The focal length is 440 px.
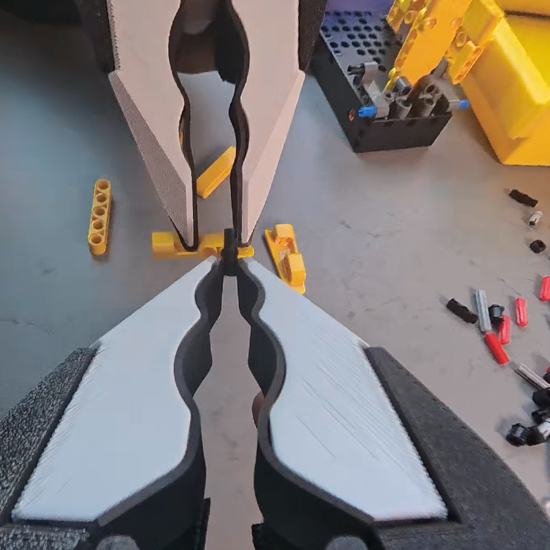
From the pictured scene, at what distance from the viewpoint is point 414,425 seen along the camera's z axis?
0.258ft

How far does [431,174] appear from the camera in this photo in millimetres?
291

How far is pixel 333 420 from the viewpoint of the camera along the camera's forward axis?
7.8cm

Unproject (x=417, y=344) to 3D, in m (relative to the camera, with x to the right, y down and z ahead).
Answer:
(0.068, 0.036, 0.223)

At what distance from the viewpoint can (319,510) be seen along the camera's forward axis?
0.065 metres

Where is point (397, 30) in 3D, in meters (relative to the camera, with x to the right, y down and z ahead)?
(0.081, -0.165, 0.327)

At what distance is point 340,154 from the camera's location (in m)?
0.282

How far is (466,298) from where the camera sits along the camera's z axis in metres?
0.246

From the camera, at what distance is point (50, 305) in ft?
0.609

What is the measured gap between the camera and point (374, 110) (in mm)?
259

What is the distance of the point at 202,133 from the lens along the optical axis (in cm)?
26.2

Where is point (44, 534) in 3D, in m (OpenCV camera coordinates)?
(-0.032, 0.036, 0.056)
